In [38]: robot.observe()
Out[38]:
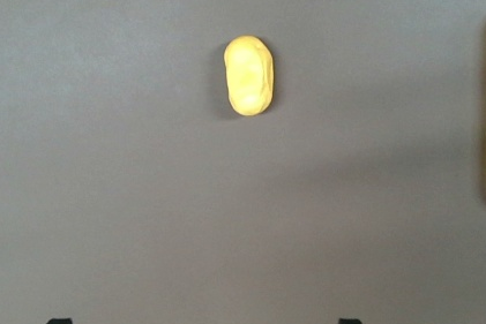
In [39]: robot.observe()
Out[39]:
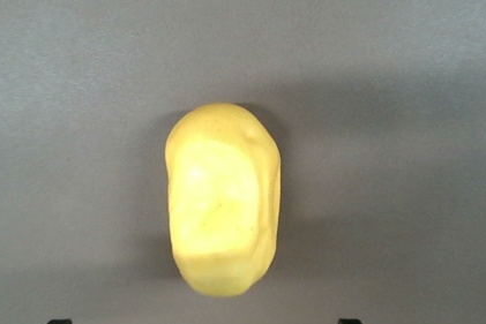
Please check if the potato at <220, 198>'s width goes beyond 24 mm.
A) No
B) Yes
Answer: B)
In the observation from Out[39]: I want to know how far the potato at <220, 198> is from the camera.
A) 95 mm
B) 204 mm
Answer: B)
